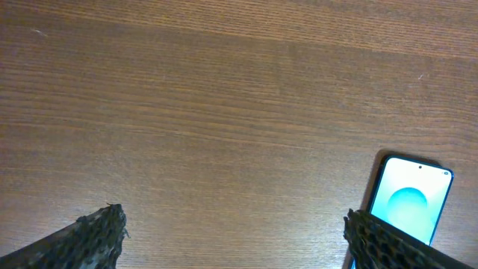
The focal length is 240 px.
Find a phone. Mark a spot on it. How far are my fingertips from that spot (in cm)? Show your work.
Where the fingertips would meet: pixel (236, 220), depth: about 9.5 cm
Phone: pixel (412, 185), depth: about 25.5 cm
Forward = object depth - fingertip depth = 25.5 - 9.5 = 16.0 cm
Right of the fingertips: about 18.5 cm
Down from the fingertips: about 2.0 cm
Distance = sqrt(forward^2 + right^2 + down^2) = sqrt(16.0^2 + 18.5^2 + 2.0^2) = 24.5 cm
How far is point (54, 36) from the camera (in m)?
0.231
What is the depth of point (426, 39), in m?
0.248
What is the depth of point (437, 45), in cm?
24.9
